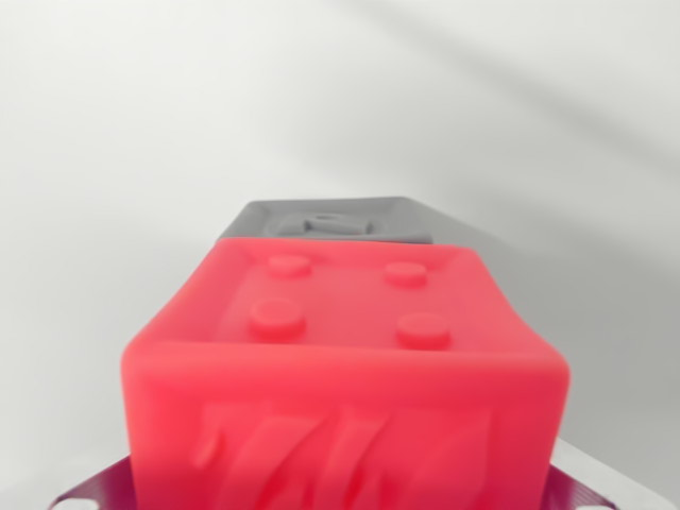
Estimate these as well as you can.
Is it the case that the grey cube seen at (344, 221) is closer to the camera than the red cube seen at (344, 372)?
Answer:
Nope
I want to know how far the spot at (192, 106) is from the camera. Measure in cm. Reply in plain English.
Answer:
The depth of the spot at (192, 106) is 17.0 cm.
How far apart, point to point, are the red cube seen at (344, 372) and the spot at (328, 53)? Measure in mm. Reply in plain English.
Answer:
The straight-line distance between the red cube seen at (344, 372) and the spot at (328, 53) is 125 mm.
